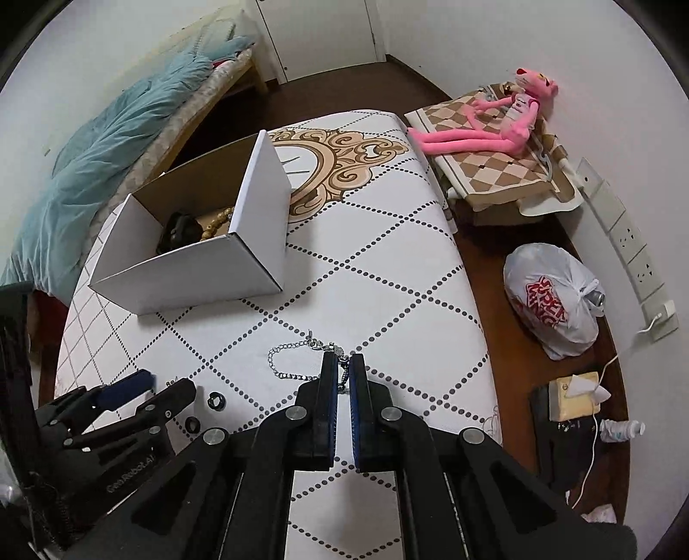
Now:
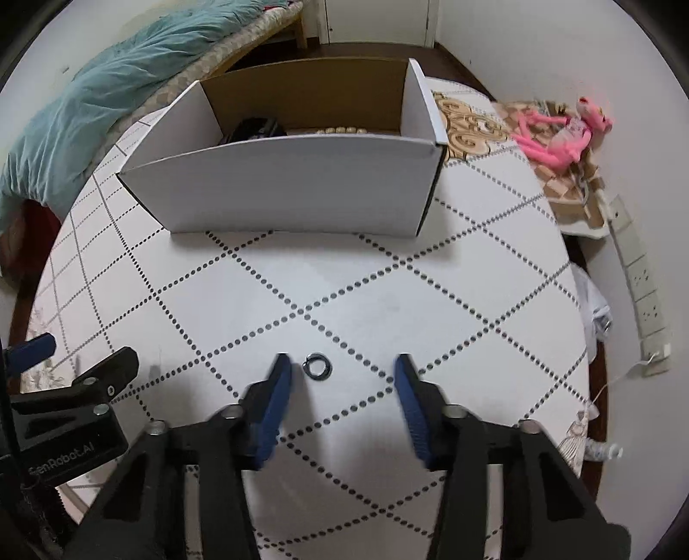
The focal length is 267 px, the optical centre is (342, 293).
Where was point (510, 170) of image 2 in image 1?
[391, 191]
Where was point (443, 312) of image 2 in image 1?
[301, 351]
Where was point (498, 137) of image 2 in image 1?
[385, 158]
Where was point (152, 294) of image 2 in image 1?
[130, 361]
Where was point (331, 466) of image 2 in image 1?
hidden
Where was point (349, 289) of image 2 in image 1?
[234, 343]
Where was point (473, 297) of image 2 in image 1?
[329, 334]
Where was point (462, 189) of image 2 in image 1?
[331, 231]
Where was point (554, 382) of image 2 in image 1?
[431, 403]
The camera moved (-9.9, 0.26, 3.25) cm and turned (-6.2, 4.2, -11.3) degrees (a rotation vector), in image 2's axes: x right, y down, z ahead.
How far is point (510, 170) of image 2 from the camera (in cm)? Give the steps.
In image 1: (391, 191)
Lens distortion: too large to triangulate
Depth by eye ≈ 17.7 cm
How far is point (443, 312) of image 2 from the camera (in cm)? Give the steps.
In image 1: (301, 351)
Lens distortion: small
Without the rotation = (301, 351) rotated by (6.2, -4.2, 11.3) degrees = (274, 311)
Parallax in x = 274 − 443 = -169 px
Pixels from centre = 274 − 342 = -68 px
Depth = (focal length × move right − pixels from centre × move ahead) ÷ parallax = (267 × (-9.9) − (-68) × 3.25) ÷ (-169) = (-2643.3 − (-221)) ÷ (-169) = -2422.3 ÷ (-169) = 14.3 cm
